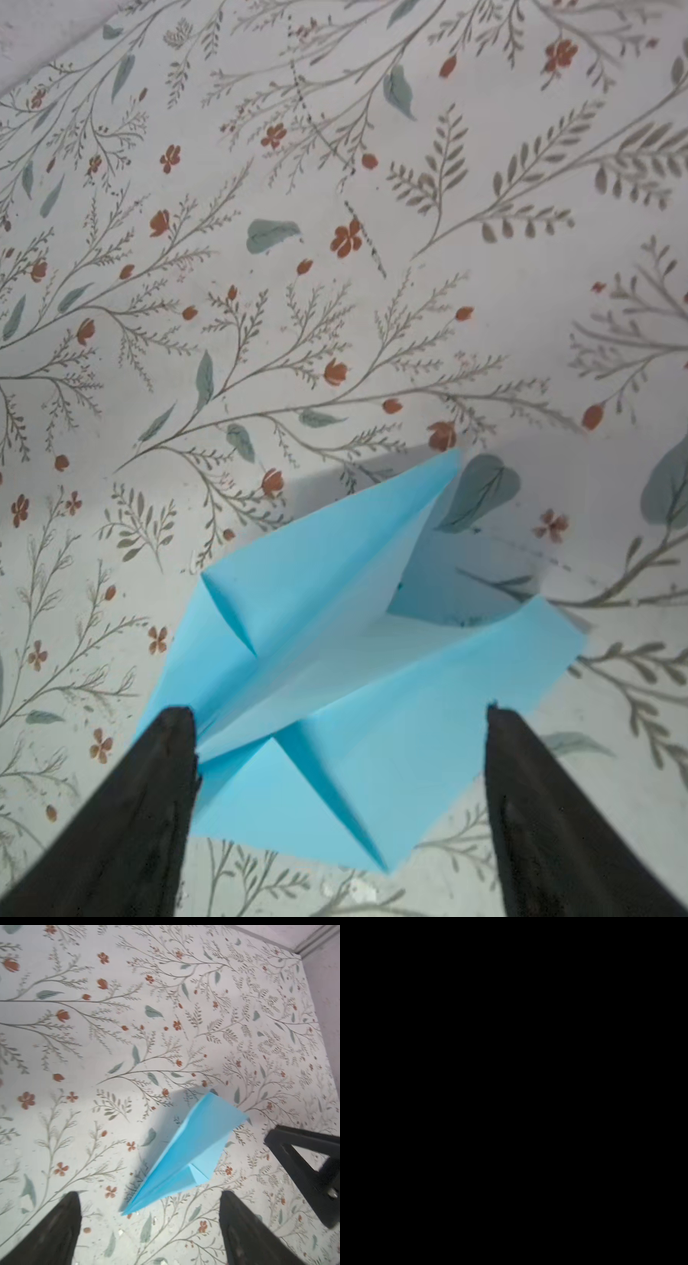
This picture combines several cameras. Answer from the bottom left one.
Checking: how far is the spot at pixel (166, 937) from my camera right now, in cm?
33.7
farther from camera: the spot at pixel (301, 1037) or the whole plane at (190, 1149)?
spot at pixel (301, 1037)
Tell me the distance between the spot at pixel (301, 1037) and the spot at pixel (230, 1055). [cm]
27.5
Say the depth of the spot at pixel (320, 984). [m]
0.613
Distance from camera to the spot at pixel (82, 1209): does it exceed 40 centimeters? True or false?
false
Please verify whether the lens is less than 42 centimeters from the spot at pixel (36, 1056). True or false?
true
